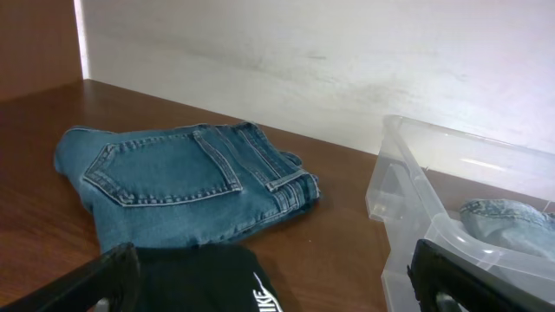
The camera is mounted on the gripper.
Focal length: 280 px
Could you estimate how far the white logo is from the gripper's fingertips in each direction? Please give signed x, y, z in inches, where the axes are x right, y up, z forward. (-0.4, -3.4, 5.6)
